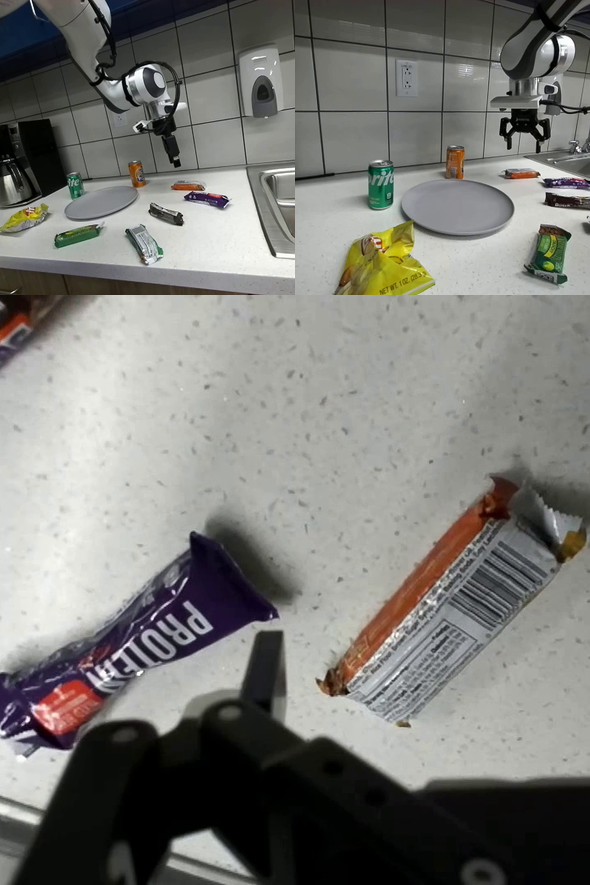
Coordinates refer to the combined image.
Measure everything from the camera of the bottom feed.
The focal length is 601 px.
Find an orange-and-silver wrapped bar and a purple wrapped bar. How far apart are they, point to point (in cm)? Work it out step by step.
Orange-and-silver wrapped bar: at (452, 606), depth ≈ 23.0 cm
Purple wrapped bar: at (132, 648), depth ≈ 24.2 cm
Offset in the image plane ≈ 12.8 cm
Depth offset = 24.2 - 23.0 = 1.2 cm
Distance = sqrt(offset in the image plane^2 + depth offset^2) = sqrt(12.8^2 + 1.2^2) = 12.9 cm
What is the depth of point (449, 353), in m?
0.214
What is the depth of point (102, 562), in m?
0.255
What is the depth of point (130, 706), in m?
0.287
